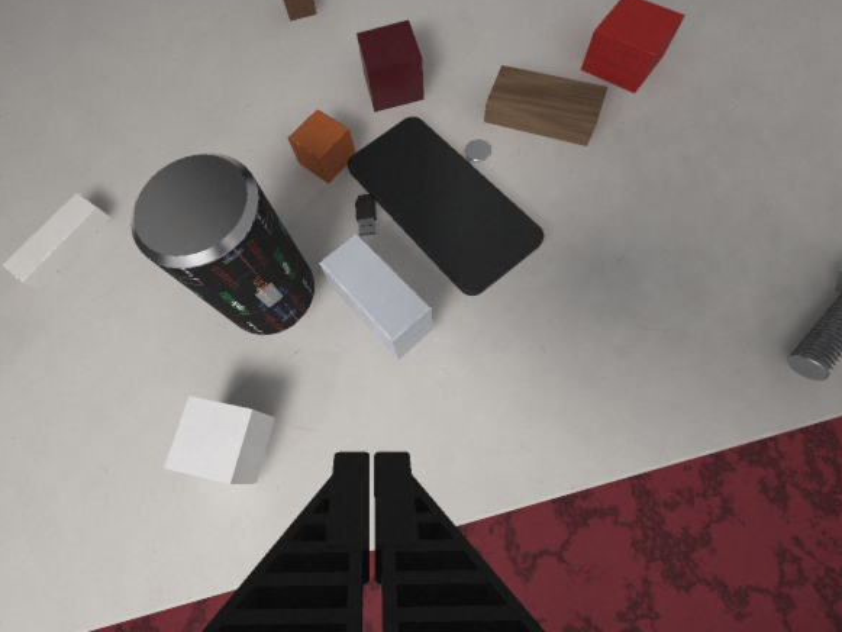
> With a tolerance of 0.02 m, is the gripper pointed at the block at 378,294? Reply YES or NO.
NO.
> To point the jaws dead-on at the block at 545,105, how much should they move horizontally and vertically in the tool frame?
Move the gripper 0.131 m right and 0.069 m up.
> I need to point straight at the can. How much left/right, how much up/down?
The move is 0.069 m left and 0.018 m up.
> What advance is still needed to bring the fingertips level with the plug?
I'd say 0.249 m.
